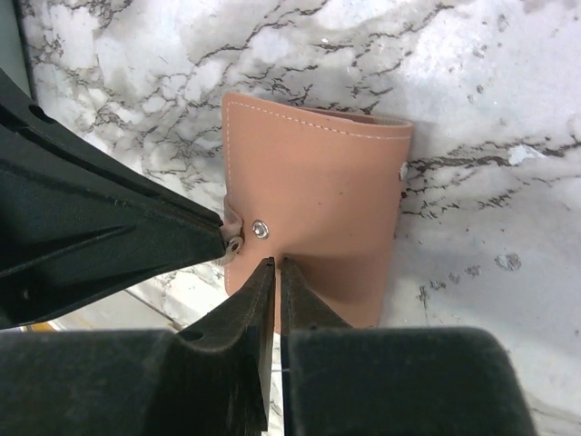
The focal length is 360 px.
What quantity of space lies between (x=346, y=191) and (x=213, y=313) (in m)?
0.061

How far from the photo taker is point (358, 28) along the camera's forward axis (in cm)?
12.8

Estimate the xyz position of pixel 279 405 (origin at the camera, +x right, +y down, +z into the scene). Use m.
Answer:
(-0.002, 0.031, 0.058)

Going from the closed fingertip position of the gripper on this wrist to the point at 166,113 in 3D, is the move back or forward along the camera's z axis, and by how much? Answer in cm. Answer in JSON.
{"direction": "forward", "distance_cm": 6.0}

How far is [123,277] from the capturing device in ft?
0.457

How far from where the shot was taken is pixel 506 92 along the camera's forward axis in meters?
0.108

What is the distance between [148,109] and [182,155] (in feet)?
0.126

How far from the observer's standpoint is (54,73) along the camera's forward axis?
10.89 inches

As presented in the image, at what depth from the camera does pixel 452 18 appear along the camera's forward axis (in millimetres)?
110

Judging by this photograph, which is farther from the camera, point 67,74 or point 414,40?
point 67,74

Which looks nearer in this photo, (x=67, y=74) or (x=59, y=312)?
(x=59, y=312)

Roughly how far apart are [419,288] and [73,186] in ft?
0.440

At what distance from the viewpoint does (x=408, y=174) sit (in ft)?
0.440

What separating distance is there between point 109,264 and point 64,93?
0.700 ft

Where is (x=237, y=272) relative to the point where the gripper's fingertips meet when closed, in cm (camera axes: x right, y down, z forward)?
(-2.1, 0.5, 2.0)

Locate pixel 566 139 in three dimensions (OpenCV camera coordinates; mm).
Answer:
(80, -24, 102)

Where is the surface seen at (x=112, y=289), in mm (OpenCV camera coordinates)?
(-70, 27, 137)

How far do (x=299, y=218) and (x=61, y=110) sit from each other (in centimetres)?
26.2

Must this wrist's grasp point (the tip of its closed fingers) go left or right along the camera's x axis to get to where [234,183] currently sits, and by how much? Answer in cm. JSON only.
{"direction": "left", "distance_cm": 1.9}

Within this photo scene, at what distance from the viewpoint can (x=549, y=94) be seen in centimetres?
10.1

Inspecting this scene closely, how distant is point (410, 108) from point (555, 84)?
42 millimetres

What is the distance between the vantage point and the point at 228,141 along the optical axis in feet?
0.474

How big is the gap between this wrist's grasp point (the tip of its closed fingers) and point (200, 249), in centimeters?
3.3

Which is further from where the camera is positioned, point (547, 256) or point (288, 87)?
point (288, 87)

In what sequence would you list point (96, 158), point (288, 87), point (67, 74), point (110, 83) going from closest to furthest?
1. point (96, 158)
2. point (288, 87)
3. point (110, 83)
4. point (67, 74)

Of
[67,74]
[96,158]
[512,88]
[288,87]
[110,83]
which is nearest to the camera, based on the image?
[512,88]

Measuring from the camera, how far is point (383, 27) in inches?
4.82
